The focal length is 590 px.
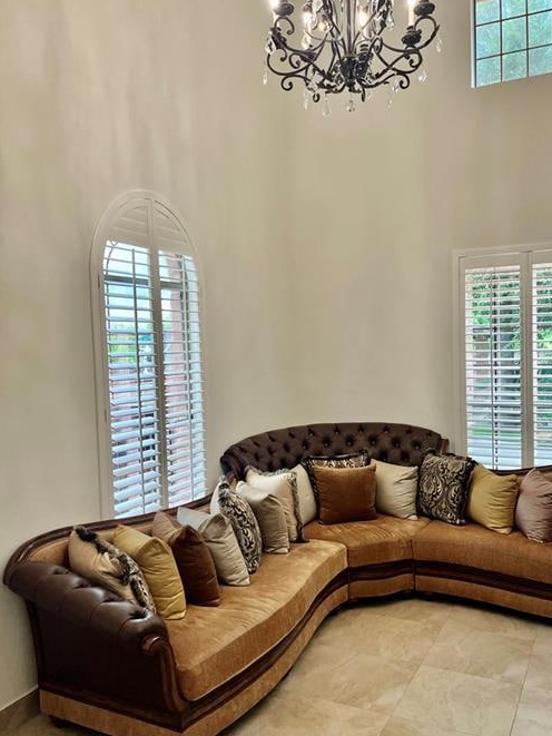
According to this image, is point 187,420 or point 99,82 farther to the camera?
point 187,420

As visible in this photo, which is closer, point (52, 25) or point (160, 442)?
point (52, 25)

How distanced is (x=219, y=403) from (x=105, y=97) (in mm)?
1997

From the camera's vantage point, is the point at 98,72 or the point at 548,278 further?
the point at 548,278

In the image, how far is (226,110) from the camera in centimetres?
424

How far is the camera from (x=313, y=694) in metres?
2.74

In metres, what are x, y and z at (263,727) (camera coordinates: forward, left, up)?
(2.51, 0.06, -1.55)

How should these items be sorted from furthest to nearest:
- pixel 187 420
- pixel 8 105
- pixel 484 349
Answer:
pixel 484 349 → pixel 187 420 → pixel 8 105

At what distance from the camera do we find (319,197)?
4935 mm

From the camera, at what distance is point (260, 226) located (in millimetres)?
4649

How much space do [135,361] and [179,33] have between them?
2137 mm

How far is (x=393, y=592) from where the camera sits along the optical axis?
12.2ft

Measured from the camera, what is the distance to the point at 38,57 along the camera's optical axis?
9.14 ft

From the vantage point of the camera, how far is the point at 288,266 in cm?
497

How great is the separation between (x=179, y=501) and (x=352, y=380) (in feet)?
6.24

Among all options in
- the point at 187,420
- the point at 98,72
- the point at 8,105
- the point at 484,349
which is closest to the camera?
the point at 8,105

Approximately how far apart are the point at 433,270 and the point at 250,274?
4.68ft

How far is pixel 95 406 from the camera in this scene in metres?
3.03

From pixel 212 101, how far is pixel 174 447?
7.78 feet

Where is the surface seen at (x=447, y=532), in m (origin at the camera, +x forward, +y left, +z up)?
(3.72, -1.10, -1.05)

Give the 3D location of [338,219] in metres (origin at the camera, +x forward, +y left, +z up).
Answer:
(4.89, -0.52, 1.22)

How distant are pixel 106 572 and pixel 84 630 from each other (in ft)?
0.76

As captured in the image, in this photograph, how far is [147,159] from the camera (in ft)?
11.4
